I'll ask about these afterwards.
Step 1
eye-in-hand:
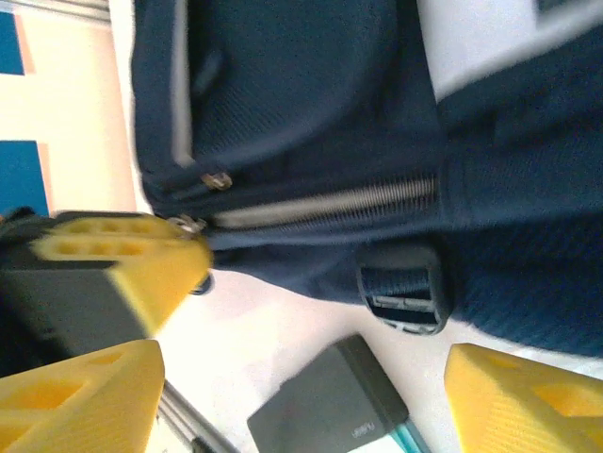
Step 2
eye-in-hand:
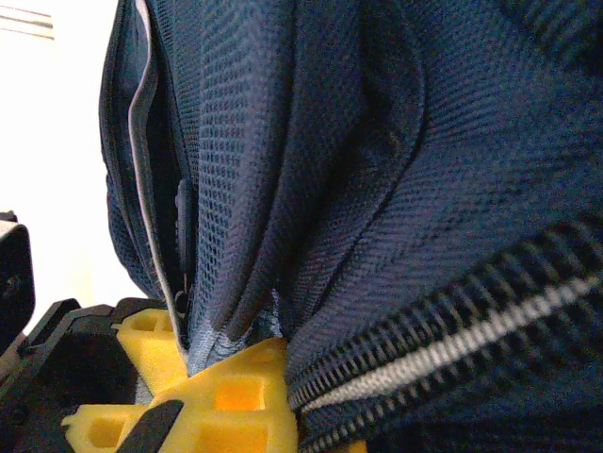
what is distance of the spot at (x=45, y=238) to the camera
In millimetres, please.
636 mm, roughly.

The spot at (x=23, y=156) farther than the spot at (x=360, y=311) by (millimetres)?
Close to 552 mm.

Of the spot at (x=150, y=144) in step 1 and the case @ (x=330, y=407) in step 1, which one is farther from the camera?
I'd go with the case @ (x=330, y=407) in step 1.

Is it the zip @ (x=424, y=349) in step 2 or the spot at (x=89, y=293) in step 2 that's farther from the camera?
That would be the spot at (x=89, y=293) in step 2.

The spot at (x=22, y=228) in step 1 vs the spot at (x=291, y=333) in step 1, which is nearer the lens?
It looks like the spot at (x=22, y=228) in step 1 is nearer.

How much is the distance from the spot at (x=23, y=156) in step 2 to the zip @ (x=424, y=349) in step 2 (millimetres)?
Roughly 751 mm.

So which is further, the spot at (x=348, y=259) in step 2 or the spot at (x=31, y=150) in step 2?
The spot at (x=31, y=150) in step 2 is the farther one.

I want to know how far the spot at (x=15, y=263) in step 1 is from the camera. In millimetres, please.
The spot at (x=15, y=263) in step 1 sits about 137 mm away.

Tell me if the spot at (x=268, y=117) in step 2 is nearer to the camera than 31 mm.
Nope

